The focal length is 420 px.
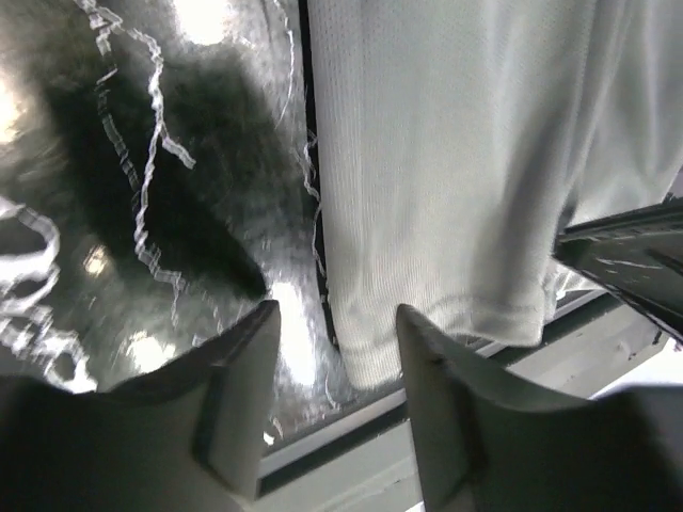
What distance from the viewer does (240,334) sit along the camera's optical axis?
0.107 m

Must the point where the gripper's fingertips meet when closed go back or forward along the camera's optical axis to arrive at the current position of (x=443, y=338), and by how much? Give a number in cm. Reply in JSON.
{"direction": "back", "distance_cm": 4.1}

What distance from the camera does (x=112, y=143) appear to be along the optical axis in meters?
0.105

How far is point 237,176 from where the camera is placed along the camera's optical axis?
0.124m

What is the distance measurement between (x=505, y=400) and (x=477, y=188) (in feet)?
0.390

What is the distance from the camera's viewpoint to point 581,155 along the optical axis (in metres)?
0.173

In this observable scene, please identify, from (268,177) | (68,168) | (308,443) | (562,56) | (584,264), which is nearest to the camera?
(68,168)

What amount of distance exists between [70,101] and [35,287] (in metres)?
0.053

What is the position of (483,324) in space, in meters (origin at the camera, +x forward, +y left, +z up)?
(0.197, -0.067, -0.031)

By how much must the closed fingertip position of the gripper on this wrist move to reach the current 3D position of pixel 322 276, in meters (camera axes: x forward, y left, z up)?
(0.011, 0.006, 0.013)

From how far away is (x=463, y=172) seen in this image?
0.161 meters

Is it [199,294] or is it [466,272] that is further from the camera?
[466,272]

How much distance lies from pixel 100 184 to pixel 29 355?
6.0 cm

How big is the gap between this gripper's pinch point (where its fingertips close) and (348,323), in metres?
0.022

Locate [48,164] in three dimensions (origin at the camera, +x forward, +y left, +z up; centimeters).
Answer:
(10.1, 7.2, 2.3)

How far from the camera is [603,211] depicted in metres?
0.225

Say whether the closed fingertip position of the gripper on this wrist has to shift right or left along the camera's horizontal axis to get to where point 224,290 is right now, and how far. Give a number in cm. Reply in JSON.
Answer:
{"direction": "left", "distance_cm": 3.9}

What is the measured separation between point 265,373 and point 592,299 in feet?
0.911

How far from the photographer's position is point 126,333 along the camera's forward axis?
0.135 m

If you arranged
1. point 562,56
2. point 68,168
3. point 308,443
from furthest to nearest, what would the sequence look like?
1. point 308,443
2. point 562,56
3. point 68,168

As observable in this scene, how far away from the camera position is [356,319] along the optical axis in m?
0.171

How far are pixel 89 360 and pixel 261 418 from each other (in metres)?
0.064

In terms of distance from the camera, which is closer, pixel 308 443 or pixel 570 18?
pixel 570 18

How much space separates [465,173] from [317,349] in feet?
0.314

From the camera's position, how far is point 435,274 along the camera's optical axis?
184mm

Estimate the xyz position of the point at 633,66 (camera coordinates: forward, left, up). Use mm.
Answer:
(176, -124, 83)
